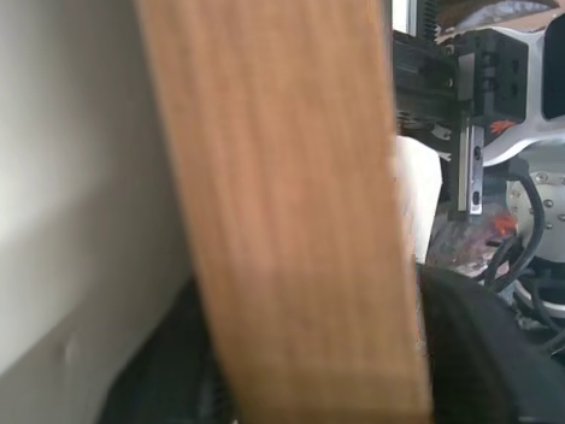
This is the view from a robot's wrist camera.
Query: distance camera point 358,162
1) 12.6 centimeters
2) 6.1 centimeters
Result: 2
Query: Give the depth of point 172,110 relative to the camera.
1) 6.6 centimeters
2) 3.3 centimeters
Result: 1
Query: How much distance separates the camera from point 58,86?
1) 1.7 centimeters
2) 3.7 centimeters
3) 8.0 centimeters
Result: 3
Query: what depth is point 190,110 at
1) 3.6 centimeters
2) 6.5 centimeters
Result: 2
